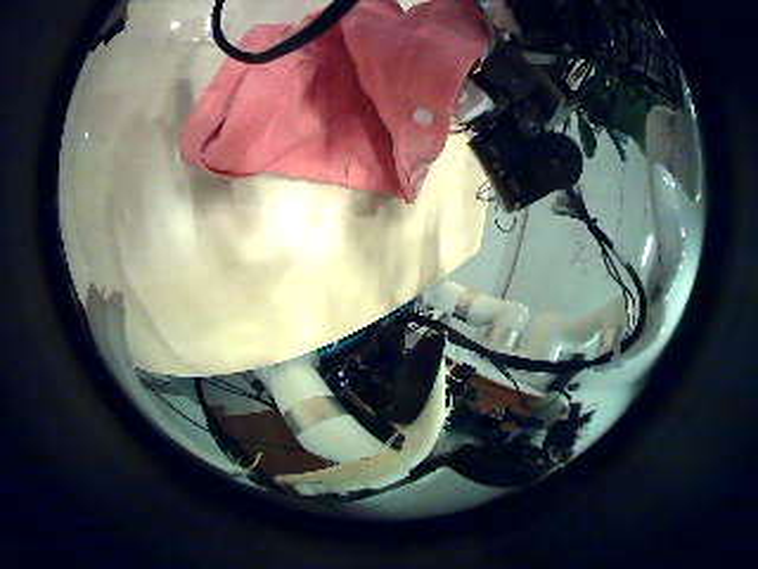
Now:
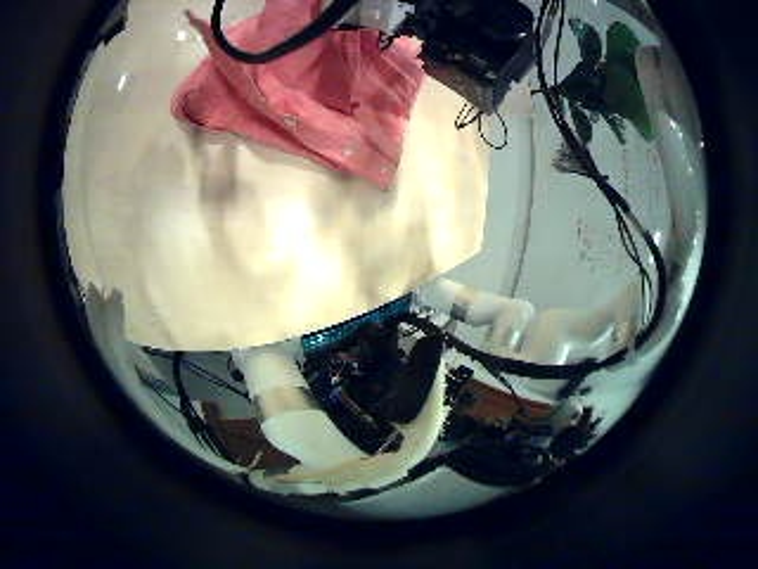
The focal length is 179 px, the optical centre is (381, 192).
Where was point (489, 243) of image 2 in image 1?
[485, 239]
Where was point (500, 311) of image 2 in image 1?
[499, 313]
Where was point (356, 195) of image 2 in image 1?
[375, 216]
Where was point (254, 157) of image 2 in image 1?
[272, 188]
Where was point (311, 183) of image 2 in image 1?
[332, 210]
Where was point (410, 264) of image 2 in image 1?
[419, 271]
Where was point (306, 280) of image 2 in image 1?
[328, 300]
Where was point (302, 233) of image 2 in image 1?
[324, 259]
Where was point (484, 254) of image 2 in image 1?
[480, 250]
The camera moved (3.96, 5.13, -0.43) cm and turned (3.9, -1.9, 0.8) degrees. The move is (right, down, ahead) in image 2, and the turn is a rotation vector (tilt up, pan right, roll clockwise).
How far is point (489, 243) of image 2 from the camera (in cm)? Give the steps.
In image 1: (485, 239)
Lens distortion: too large to triangulate
Depth ≈ 107.4 cm
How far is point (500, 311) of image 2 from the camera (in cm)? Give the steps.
In image 1: (499, 313)
Lens distortion: too large to triangulate
Depth ≈ 31.0 cm
